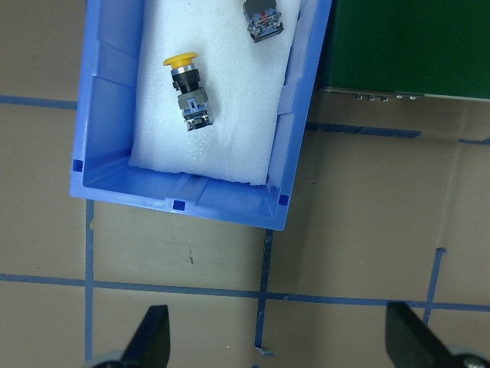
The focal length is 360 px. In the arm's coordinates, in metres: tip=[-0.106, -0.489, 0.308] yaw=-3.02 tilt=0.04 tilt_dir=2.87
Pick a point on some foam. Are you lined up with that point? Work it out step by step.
Foam: pixel (242, 72)
Spot straight below the gripper: (254, 222)
Error right in the image: about -0.006 m
Error up in the image: about 0.153 m
Image right, in the arm's axes = (cos(yaw), sin(yaw)) = (cos(-3.02), sin(-3.02)) = (-0.993, -0.121)
Image up, in the arm's axes = (-sin(yaw), cos(yaw)) = (0.121, -0.993)
Move = error right * image right + error up * image up = -0.006 * (-0.993, -0.121) + 0.153 * (0.121, -0.993) = (0.024, -0.151) m
Target = tip + move = (-0.106, -0.489) + (0.024, -0.151) = (-0.082, -0.640) m
Length of the move = sqrt(0.024^2 + (-0.151)^2) = 0.153 m
Lined up (within 0.02 m)? 0.153 >= 0.02, so no
